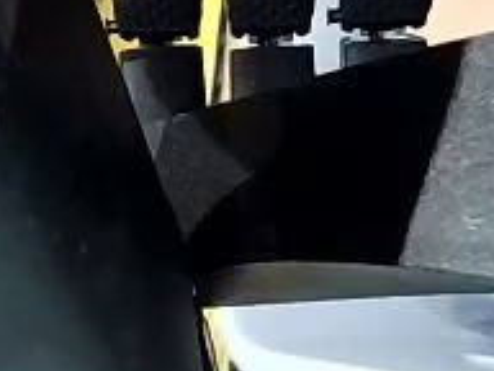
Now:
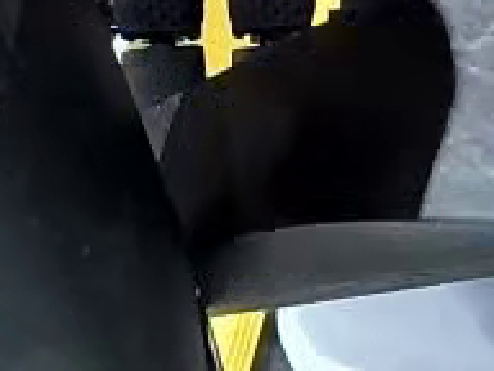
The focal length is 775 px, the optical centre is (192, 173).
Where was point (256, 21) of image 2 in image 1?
on the gripper
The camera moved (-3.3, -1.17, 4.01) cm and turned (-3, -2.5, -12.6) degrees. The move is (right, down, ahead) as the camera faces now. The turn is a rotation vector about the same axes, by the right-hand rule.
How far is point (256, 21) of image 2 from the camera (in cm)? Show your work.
Match in image 1: it moves with the camera, so can't triangulate
Depth: about 12.4 cm
